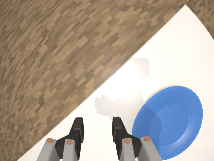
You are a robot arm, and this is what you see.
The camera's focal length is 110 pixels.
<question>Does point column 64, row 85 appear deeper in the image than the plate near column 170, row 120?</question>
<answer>Yes.</answer>
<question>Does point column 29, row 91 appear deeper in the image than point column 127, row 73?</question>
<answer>Yes.</answer>
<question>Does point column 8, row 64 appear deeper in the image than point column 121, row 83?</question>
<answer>Yes.</answer>
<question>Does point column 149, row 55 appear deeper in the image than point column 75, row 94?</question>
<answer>No.</answer>
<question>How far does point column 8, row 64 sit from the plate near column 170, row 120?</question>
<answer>142.0 centimeters.</answer>
